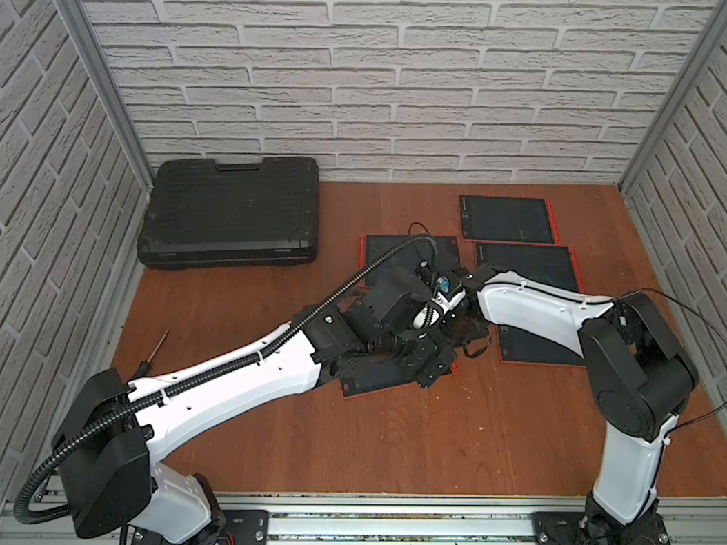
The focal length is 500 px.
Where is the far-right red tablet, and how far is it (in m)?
(508, 219), 1.161 m
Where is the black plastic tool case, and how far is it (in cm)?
(198, 212), 106.9 cm
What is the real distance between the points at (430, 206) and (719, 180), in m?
0.572
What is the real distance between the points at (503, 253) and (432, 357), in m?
0.495
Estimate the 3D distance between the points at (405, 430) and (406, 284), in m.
0.395
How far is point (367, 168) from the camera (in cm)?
123.7
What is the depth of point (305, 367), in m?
0.510
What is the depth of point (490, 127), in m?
1.152
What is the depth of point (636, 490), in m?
0.599
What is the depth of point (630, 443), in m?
0.549
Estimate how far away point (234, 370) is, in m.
0.474
